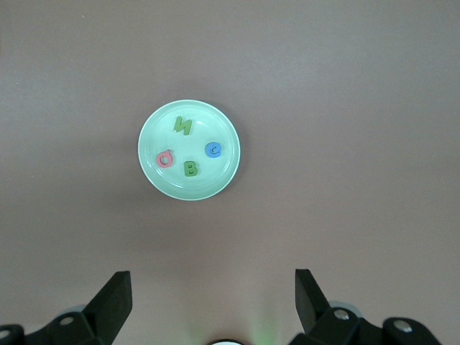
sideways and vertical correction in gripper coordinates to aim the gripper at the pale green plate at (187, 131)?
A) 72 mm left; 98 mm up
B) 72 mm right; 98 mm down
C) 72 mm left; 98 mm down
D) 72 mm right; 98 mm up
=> A) 72 mm left; 98 mm up
